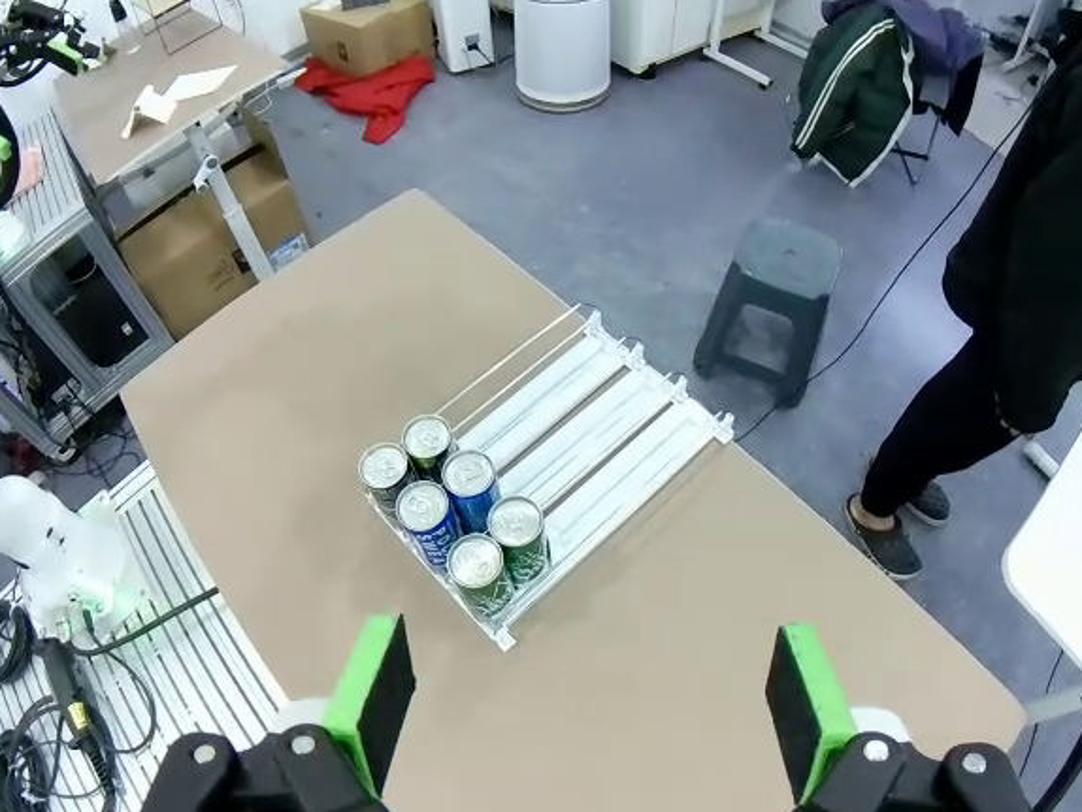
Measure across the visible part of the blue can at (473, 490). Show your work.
Actual size ≈ 4.7 cm
Edge pixels: (452, 500), (497, 480)
Size in the image = √((497 − 452)² + (500 − 480)²) = 49 px
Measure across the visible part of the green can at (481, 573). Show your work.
Actual size ≈ 4.8 cm
Edge pixels: (460, 590), (502, 558)
Size in the image = √((502 − 460)² + (590 − 558)²) = 53 px
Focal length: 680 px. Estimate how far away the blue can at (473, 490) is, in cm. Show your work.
Depth = focal length × actual size / size in the image = 680 × 4.7 / 49 = 65.2 cm
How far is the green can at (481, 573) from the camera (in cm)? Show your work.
Depth = focal length × actual size / size in the image = 680 × 4.8 / 53 = 61.6 cm
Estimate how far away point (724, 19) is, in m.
2.60
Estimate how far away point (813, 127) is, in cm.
207.0
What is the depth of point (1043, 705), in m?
0.88
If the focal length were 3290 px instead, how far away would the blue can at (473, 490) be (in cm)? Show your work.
Depth = focal length × actual size / size in the image = 3290 × 4.7 / 49 = 315.6 cm
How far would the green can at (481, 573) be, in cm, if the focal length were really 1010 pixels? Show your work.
Depth = focal length × actual size / size in the image = 1010 × 4.8 / 53 = 91.5 cm
